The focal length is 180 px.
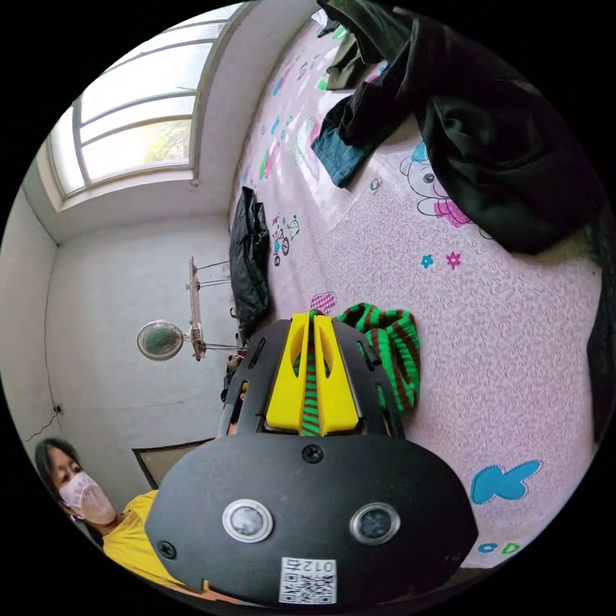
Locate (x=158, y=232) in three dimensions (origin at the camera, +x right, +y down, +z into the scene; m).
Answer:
(-1.529, -0.825, 1.333)

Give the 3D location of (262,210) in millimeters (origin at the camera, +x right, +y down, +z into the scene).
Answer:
(-178, -389, 602)

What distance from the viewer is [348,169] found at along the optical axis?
20.8 cm

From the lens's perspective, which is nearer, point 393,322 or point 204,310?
point 393,322

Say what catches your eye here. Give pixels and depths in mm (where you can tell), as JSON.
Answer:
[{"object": "dark jacket", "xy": [249, 256], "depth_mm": 585}, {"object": "fan", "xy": [160, 340], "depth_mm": 642}, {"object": "yellow shirt", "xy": [135, 539]}]

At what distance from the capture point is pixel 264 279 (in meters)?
0.578

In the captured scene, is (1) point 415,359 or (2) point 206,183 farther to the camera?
(2) point 206,183

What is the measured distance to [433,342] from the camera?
0.153 meters

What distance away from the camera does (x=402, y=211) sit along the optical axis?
0.539ft

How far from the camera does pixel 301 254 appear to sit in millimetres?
384

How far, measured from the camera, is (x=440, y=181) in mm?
110

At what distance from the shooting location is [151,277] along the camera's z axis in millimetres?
1250

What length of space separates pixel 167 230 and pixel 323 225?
195.6 centimetres

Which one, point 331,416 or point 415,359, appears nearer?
point 331,416

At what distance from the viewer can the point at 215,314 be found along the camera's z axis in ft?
4.930

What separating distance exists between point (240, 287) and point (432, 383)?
61.3 cm

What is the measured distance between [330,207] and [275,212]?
300mm

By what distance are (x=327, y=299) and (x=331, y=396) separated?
0.842 ft
